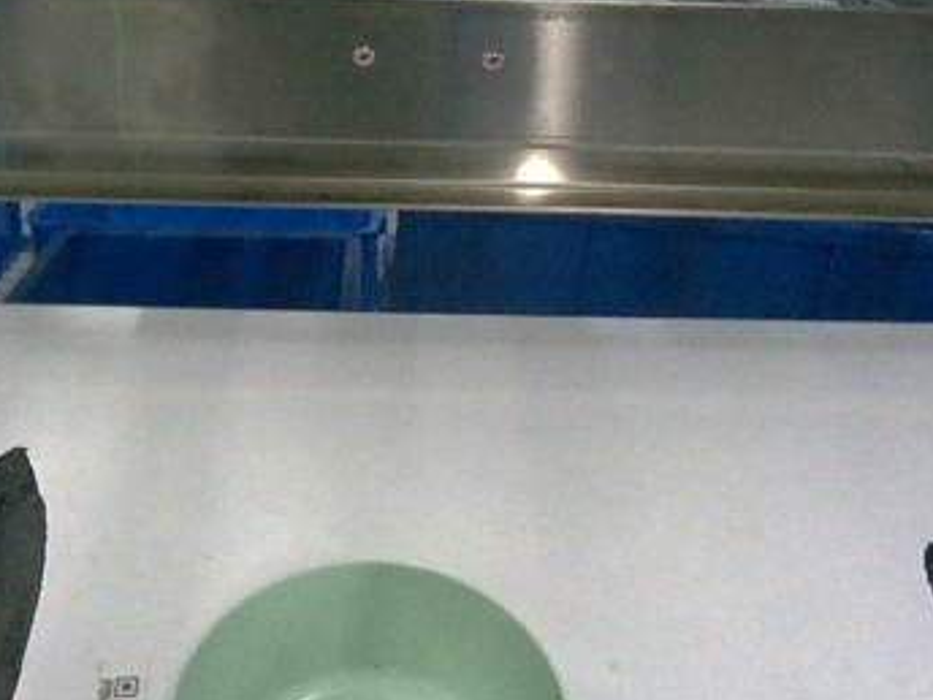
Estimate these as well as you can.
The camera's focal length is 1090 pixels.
Is the left half of the image free of the small printed tag at column 123, row 687? Answer: No.
The small printed tag at column 123, row 687 should sit in the middle of the final image. Adding canvas is not allowed, only trimming: which side, right or left? Answer: Right.
